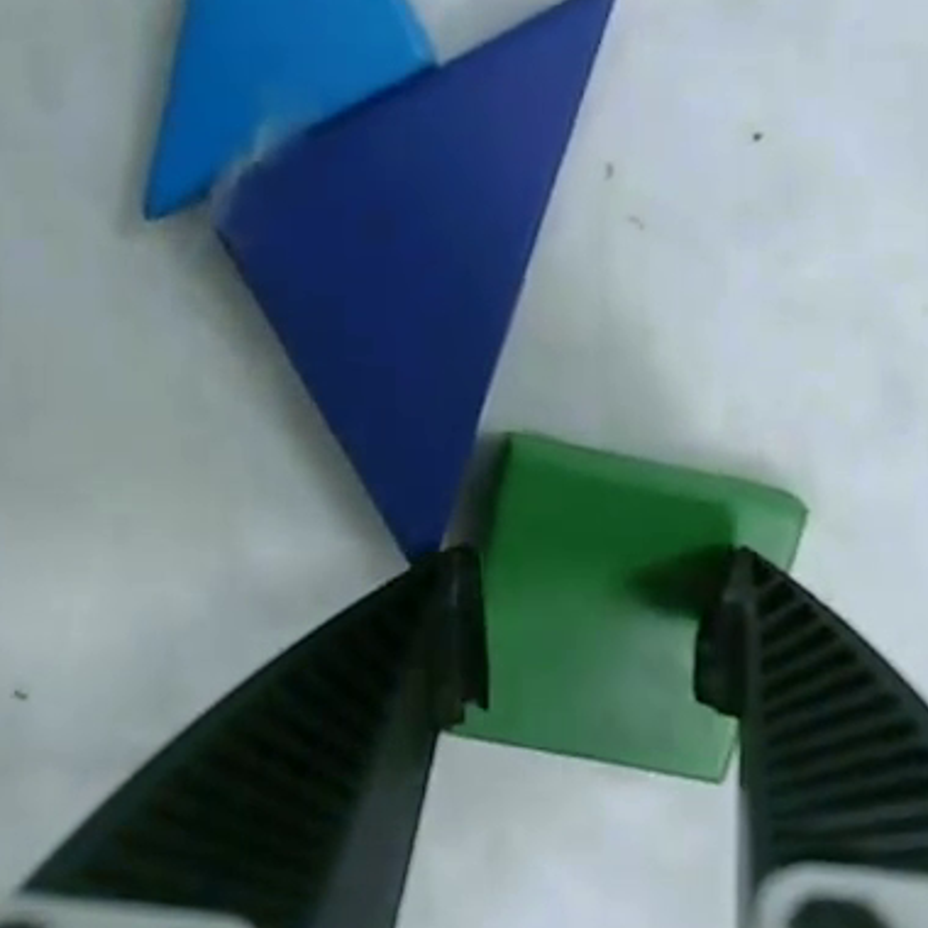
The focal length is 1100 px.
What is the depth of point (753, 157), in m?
0.12
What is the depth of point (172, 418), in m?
0.13
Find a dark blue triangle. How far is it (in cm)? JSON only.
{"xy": [404, 242], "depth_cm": 11.4}
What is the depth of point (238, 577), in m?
0.13
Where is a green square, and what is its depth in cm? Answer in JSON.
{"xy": [597, 667], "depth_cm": 12.7}
